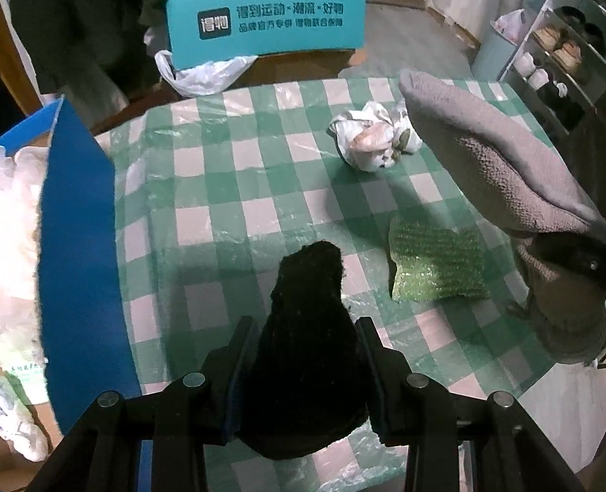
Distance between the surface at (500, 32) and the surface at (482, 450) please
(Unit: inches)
approx. 54.6 inches
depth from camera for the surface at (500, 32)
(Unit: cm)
approx. 75.9 centimetres
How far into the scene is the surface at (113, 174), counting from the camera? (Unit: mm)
approx. 255 millimetres
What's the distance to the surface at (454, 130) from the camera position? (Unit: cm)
approx. 9.5 centimetres
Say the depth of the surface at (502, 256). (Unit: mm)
approx. 273 millimetres
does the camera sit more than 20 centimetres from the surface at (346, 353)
no
